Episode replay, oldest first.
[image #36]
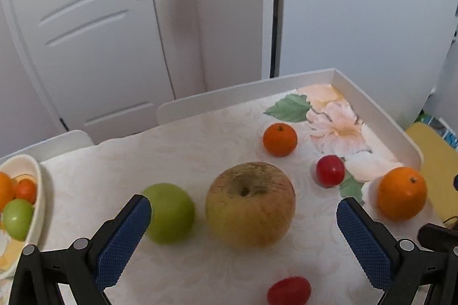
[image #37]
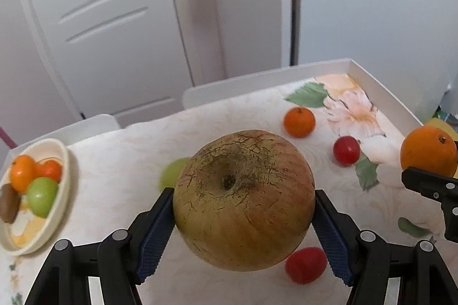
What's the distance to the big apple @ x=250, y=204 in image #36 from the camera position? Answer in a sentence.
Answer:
It's 5.6 in away.
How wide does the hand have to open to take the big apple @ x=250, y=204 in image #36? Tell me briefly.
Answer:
Somewhere near 2.6 in.
